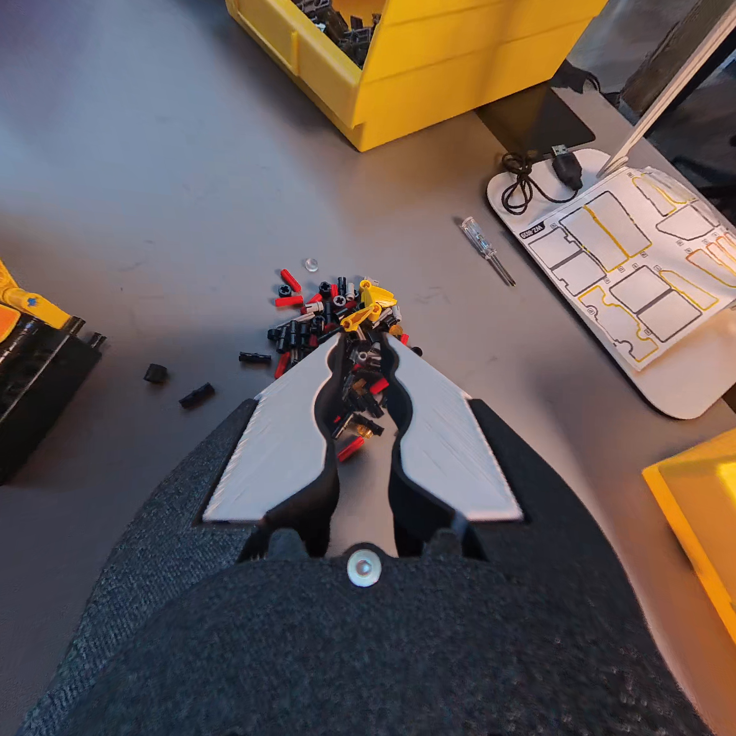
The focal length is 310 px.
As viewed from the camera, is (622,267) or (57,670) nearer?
(57,670)

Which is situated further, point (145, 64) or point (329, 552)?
point (145, 64)

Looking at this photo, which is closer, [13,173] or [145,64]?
[13,173]

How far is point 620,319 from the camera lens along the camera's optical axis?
215 millimetres

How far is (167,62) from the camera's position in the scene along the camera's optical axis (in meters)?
0.235

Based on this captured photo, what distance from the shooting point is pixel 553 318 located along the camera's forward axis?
0.217 metres

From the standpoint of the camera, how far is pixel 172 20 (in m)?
0.253

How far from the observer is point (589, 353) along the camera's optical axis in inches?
8.33

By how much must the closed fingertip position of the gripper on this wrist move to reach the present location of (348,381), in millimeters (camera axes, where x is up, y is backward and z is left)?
(-22, -10, 10)

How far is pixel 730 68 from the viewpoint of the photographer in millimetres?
2146

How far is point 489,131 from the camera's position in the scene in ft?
0.916

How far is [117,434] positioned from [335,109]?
23.4 cm

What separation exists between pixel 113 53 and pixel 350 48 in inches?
6.90

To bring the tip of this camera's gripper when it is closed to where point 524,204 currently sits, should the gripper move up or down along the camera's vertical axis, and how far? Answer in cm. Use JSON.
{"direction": "up", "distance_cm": 10.8}

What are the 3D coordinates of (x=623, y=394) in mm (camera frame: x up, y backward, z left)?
(-18, -205, -169)

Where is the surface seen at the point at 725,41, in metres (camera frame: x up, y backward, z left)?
(1.206, -1.140, -1.321)

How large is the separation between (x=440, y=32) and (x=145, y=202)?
208 mm

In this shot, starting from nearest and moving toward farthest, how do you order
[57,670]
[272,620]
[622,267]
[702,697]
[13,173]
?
[272,620]
[57,670]
[702,697]
[13,173]
[622,267]

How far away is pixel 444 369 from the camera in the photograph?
187 millimetres

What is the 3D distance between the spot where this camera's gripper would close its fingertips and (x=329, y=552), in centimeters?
10.2

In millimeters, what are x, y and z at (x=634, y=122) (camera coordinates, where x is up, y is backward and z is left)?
(1310, -1650, -1425)

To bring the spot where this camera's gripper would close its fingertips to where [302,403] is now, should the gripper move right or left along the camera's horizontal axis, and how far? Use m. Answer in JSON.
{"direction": "left", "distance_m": 0.020}

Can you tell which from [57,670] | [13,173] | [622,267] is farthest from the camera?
[622,267]

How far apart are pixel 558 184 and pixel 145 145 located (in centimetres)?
31.5

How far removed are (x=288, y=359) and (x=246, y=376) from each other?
0.077 feet

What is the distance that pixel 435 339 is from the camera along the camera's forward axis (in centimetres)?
19.4

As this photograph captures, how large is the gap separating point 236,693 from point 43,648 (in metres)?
0.143
